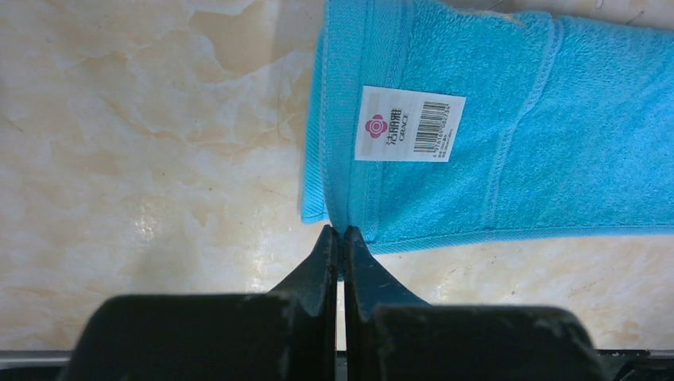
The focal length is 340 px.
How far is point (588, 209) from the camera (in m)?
0.225
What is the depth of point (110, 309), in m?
0.033
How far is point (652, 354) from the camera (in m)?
0.390
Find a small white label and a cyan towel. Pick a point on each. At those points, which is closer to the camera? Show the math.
Small white label: at (408, 119), depth ≈ 15.8 cm
Cyan towel: at (558, 171), depth ≈ 20.4 cm
Comparison: 15.8 < 20.4
Answer: small white label
